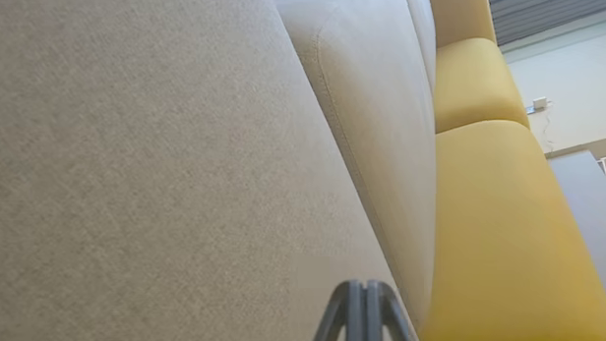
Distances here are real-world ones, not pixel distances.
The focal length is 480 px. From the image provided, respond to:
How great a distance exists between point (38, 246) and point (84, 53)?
78 mm

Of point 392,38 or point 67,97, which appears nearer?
point 67,97

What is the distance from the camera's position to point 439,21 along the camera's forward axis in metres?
2.474

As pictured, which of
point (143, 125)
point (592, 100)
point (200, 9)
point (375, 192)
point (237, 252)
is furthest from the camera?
point (592, 100)

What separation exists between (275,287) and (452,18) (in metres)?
2.466

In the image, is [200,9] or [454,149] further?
[454,149]

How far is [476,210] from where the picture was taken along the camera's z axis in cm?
113.2

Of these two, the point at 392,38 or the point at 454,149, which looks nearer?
the point at 392,38

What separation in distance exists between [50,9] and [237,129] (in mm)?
114

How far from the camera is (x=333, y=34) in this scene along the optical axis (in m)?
0.696

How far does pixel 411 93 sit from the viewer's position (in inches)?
43.47

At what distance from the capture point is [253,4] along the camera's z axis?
1.198 ft

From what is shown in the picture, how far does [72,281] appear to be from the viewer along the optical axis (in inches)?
6.52

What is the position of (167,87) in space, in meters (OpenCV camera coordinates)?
(-0.062, -0.038, 0.236)

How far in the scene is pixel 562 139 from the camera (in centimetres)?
183.7

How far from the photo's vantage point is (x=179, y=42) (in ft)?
0.845

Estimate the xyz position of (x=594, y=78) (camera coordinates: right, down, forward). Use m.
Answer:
(1.383, -0.448, 2.198)

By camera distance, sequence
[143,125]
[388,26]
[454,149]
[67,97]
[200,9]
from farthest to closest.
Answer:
[454,149] > [388,26] > [200,9] > [143,125] > [67,97]

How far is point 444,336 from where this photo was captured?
82.6 centimetres

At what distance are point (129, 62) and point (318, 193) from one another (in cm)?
18.1

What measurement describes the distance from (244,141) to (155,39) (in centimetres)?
7.3

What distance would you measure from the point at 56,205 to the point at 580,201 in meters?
1.662

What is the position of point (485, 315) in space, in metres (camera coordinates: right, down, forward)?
(0.331, 0.264, 0.832)
